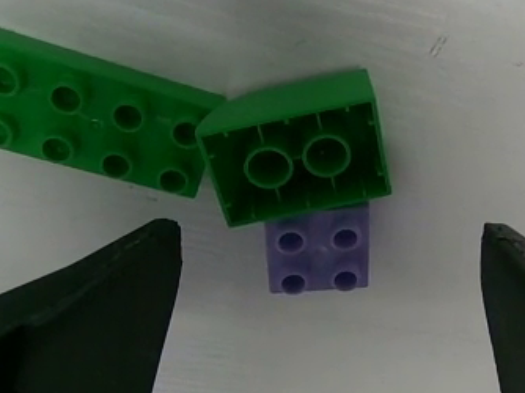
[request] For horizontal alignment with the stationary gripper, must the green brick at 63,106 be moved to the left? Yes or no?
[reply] no
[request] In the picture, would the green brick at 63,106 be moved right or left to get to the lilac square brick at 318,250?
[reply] right
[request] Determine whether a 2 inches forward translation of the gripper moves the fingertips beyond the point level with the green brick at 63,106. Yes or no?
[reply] yes
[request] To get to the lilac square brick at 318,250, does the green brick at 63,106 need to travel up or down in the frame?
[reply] down
